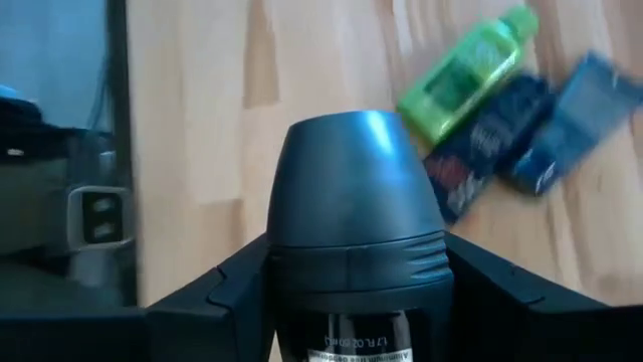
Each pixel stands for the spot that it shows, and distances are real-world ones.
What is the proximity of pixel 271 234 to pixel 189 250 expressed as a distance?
0.20 meters

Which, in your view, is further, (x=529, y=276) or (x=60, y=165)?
(x=60, y=165)

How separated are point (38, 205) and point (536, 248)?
1.096ft

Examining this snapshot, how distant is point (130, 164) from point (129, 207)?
3.6cm

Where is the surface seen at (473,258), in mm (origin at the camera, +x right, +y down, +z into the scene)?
(35, 19, 78)

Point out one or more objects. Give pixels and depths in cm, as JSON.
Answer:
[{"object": "darker tube", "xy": [472, 151], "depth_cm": 20.0}, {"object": "small dark bottle", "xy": [354, 191], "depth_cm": 7.6}]

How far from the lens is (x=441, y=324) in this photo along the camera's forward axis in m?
0.07

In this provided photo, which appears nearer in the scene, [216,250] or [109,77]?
[216,250]

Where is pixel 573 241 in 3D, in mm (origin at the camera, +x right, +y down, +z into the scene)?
(153, 38, 200)

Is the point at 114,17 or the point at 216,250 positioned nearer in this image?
the point at 216,250

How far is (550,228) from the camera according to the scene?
0.667 feet

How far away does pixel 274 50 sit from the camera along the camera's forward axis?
252 mm

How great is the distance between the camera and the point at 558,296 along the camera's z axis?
61mm

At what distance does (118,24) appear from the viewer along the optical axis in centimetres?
28.4

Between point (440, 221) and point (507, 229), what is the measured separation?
0.506 feet

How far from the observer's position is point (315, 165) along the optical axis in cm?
8.1

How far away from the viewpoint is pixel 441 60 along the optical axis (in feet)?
0.68

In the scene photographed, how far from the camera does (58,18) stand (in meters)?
0.30
